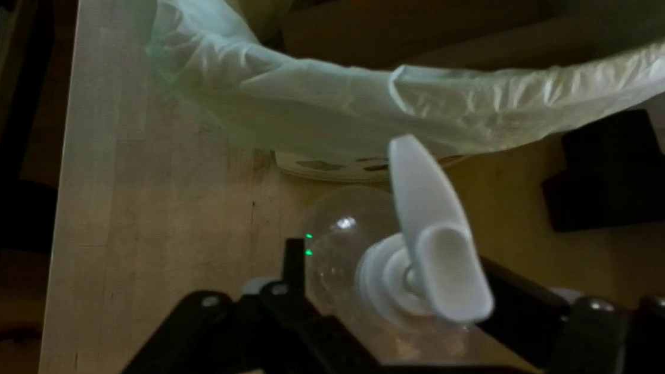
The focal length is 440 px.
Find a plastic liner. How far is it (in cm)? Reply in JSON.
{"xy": [329, 102], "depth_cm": 16.3}
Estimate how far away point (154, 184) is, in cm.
36.6
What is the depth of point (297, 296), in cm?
12.0
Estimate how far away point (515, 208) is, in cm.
37.4
